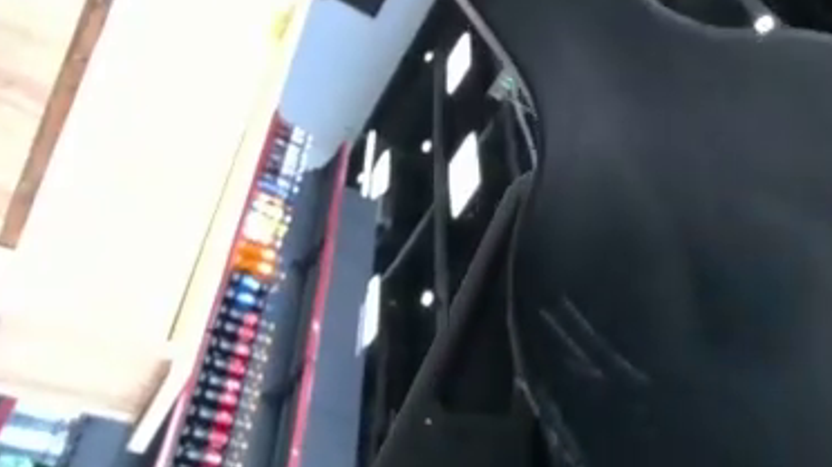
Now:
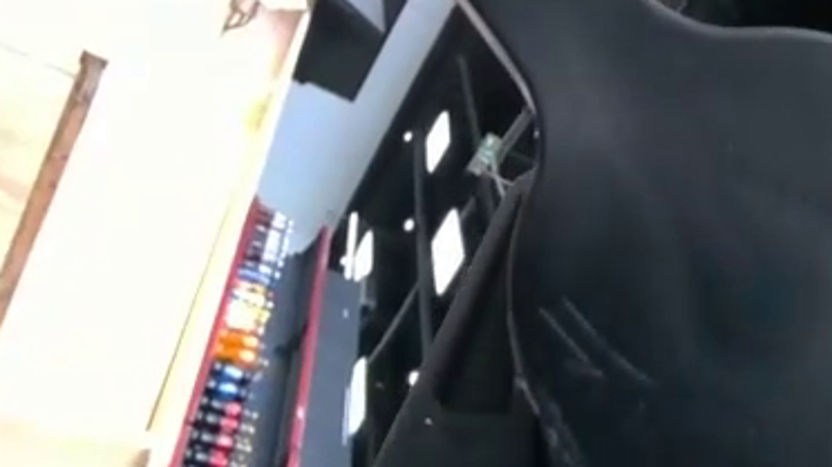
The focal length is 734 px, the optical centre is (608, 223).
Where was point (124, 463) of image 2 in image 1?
[145, 371]
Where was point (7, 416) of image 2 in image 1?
[31, 319]
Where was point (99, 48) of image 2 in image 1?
out of view
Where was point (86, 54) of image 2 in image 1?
out of view
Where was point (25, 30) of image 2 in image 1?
out of view
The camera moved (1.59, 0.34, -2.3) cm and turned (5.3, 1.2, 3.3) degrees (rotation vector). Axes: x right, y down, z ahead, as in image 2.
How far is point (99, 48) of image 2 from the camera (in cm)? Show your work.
In image 1: out of view, so can't triangulate
Depth ≈ 58.3 cm
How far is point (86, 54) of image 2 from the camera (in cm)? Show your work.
In image 1: out of view, so can't triangulate
Depth ≈ 58.0 cm
